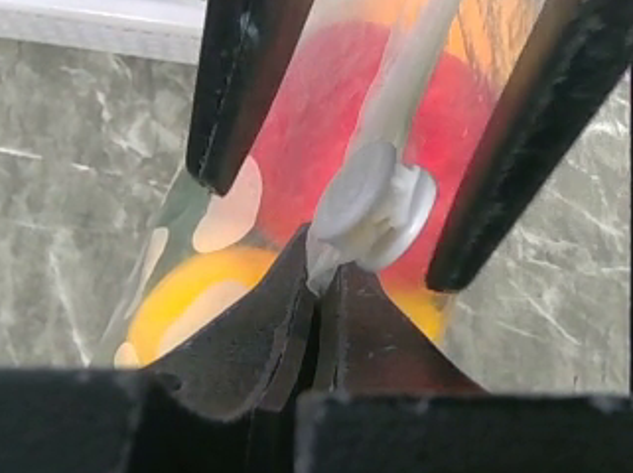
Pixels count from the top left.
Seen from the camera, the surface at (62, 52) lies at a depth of 42.3 cm.
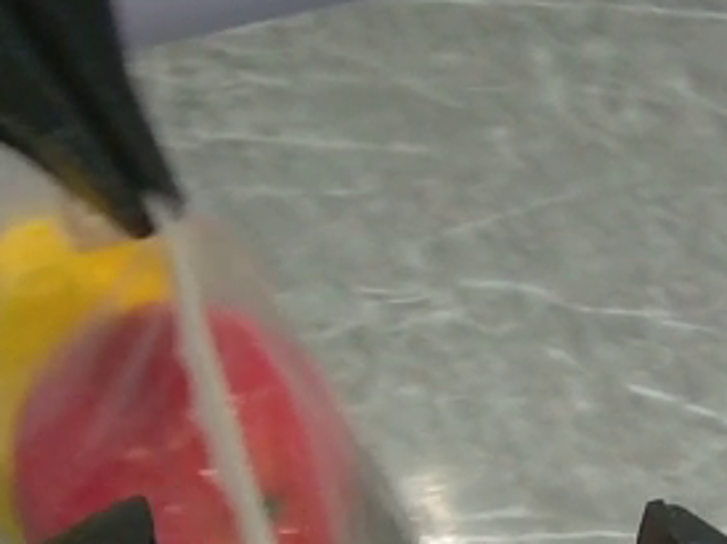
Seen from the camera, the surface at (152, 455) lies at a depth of 22.9 cm.
